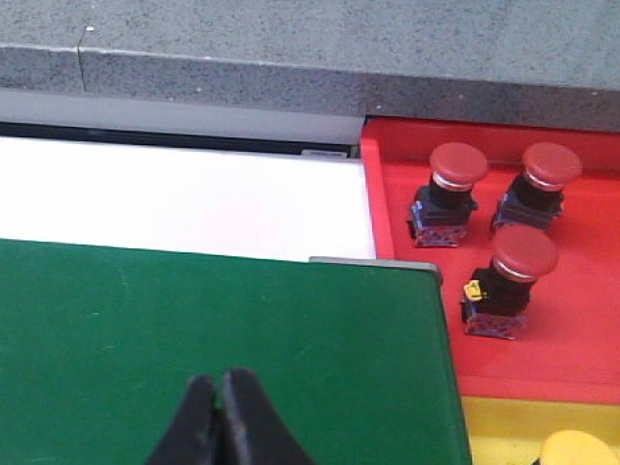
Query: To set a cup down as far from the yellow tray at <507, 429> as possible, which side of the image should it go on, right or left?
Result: left
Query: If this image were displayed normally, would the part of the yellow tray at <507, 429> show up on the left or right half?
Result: right
